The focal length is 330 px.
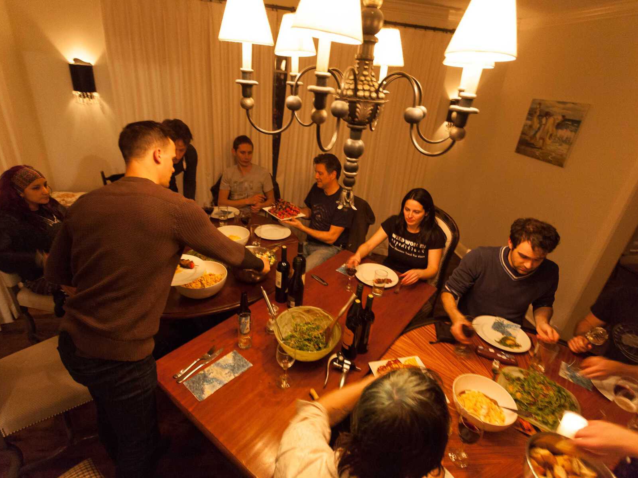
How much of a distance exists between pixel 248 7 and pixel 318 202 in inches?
82.1

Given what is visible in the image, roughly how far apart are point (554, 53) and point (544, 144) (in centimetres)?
97

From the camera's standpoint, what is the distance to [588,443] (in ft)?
3.33

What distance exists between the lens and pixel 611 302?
1894mm

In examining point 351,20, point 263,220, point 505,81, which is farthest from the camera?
point 505,81

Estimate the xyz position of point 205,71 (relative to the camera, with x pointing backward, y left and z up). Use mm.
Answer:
(-3515, 1221, 1801)

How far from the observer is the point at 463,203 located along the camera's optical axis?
507 cm

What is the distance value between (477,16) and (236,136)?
330 cm

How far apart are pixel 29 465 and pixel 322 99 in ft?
8.36

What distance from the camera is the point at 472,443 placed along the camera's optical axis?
4.14 feet

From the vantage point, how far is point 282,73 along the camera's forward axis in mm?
1511

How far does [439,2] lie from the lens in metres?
3.66

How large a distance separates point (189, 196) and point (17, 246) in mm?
1525

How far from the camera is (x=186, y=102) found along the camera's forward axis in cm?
355

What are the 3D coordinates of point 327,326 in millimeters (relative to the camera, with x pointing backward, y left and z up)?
(-1591, -45, -430)

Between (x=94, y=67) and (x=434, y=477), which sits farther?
(x=94, y=67)

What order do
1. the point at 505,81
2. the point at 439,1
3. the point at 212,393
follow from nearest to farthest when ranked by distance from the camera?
the point at 212,393, the point at 439,1, the point at 505,81

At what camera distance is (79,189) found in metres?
3.58

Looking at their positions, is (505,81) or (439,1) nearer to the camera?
(439,1)

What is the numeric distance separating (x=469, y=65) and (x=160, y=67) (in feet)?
10.8

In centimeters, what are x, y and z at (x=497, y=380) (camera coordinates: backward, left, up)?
(-148, -82, -65)

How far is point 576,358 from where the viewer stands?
1722 mm

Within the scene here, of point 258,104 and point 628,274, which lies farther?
point 628,274
